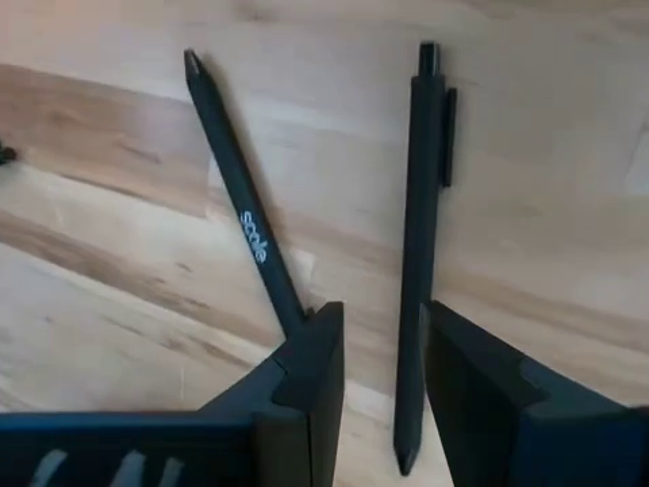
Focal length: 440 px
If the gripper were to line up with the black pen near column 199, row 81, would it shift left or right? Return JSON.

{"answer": "left"}

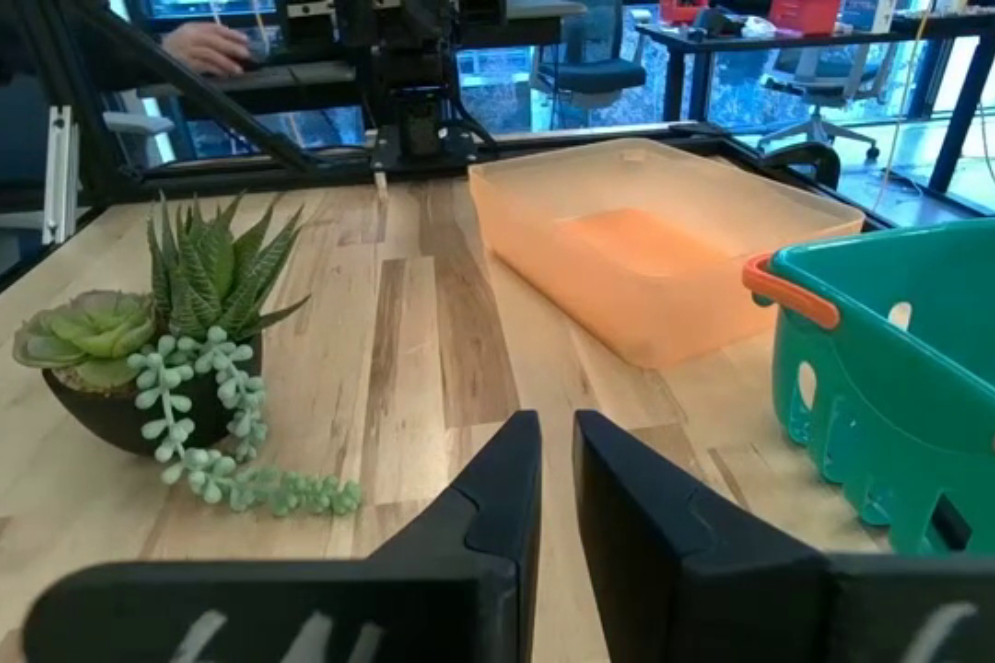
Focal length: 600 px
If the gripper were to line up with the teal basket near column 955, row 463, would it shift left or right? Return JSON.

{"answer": "right"}

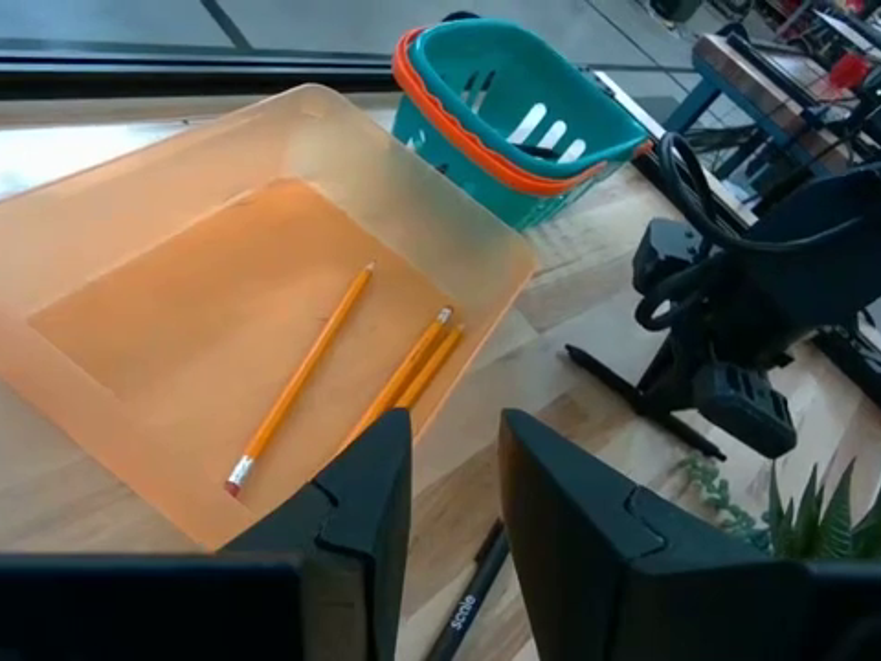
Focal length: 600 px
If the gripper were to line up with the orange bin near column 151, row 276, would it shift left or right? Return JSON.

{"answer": "left"}

